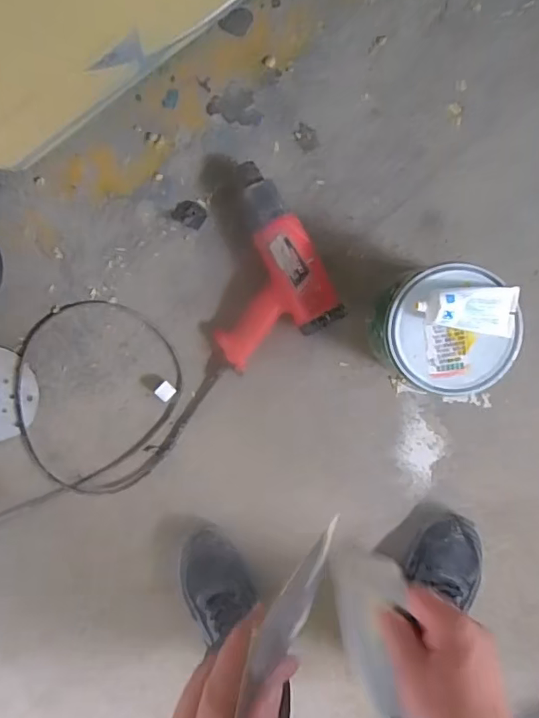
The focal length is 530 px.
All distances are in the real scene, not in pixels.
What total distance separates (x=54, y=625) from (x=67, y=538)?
0.529 ft

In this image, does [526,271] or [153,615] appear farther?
[153,615]

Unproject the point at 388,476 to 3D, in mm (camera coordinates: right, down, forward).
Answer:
(183, 181, 813)

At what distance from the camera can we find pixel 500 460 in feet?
2.669

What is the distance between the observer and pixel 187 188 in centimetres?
78.5

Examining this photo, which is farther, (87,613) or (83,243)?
(87,613)

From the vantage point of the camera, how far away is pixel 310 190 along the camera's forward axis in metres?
0.779

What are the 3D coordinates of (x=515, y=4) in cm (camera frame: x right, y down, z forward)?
(34.4, -49.5, 73.9)

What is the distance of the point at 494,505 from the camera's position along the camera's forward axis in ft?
2.680

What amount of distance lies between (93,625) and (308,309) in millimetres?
643

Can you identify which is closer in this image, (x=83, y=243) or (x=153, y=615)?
(x=83, y=243)

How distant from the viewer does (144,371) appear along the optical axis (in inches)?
32.14

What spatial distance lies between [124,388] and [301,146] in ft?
1.478

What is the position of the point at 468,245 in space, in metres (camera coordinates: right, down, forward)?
(0.293, -0.166, 0.776)

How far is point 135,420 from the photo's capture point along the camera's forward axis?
0.822 metres

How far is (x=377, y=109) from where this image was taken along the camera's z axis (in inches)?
30.24

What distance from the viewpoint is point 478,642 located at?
0.362 metres

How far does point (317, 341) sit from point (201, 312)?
183mm

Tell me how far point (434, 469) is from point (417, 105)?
54.1cm

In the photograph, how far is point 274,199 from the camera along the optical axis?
2.331 ft

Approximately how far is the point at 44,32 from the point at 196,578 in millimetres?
727
